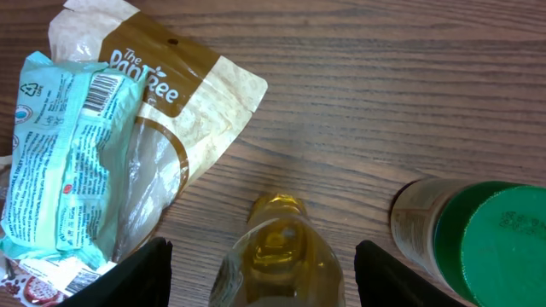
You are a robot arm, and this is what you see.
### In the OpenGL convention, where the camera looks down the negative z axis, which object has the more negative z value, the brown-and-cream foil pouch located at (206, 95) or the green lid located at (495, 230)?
the brown-and-cream foil pouch

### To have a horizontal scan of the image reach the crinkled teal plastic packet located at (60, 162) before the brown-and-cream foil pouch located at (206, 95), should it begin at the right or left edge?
left

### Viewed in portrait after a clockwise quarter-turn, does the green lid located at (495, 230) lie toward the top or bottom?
bottom

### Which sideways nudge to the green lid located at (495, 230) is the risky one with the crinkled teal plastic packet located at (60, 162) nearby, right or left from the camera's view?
left

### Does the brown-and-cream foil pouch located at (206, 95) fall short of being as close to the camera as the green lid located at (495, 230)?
yes

